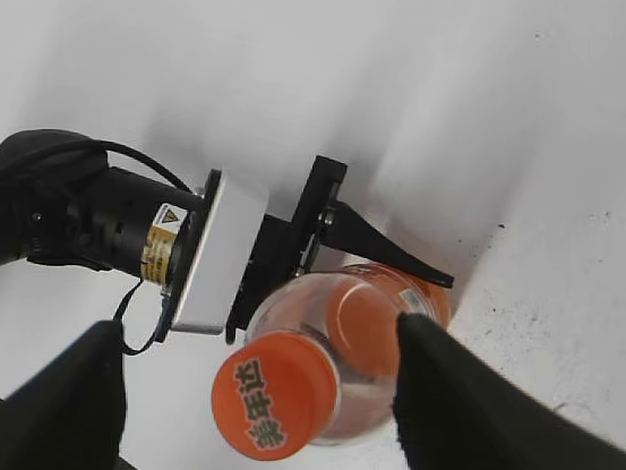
How broad is the orange cap at <275, 387>? Reply in plain English.

About 0.033 m, judging by the image.

How far off is the orange cap at <275, 387> from the bottle at <313, 376>? Reply in plain English.

Looks like 0.010 m.

How much distance separates the camera from the bottle at <313, 376>? Reply in plain English.

The depth is 0.141 m.

Depth estimate for the orange cap at <275, 387>, please. Reply in plain English.

0.140 m or so.

